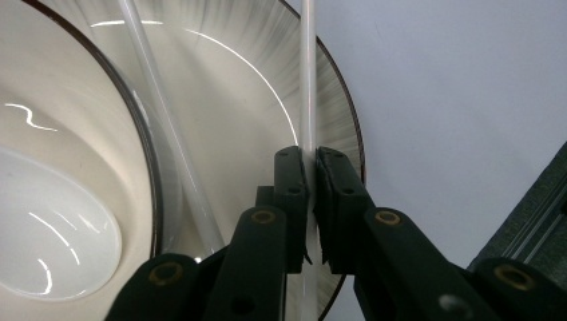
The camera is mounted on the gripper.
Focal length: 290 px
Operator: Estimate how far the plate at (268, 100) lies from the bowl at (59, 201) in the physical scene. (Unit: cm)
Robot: Somewhere around 8.7 centimetres.
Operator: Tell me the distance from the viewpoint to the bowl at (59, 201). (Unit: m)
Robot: It's about 0.099 metres away.
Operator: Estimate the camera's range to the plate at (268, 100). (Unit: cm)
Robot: Estimated at 13.1 centimetres.
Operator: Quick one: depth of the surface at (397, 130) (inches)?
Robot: About 5.9 inches from the camera.
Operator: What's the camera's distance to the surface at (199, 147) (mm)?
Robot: I'd estimate 131 millimetres.
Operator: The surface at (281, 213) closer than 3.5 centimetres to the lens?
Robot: no
